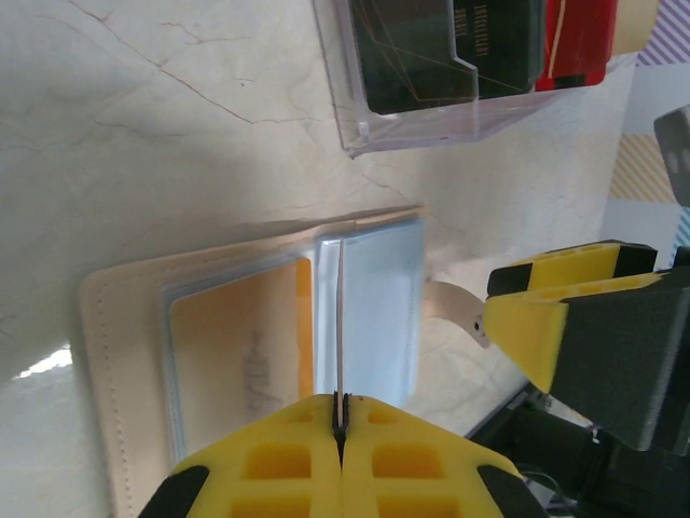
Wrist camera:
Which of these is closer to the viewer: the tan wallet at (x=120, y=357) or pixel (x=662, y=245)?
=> the tan wallet at (x=120, y=357)
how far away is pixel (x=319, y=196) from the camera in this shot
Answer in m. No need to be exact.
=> 0.16 meters
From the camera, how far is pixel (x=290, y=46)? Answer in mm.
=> 133 millimeters
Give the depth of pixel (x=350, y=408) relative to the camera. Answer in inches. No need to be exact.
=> 3 inches
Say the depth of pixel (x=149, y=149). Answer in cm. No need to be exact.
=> 11 centimeters
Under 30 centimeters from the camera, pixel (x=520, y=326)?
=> yes
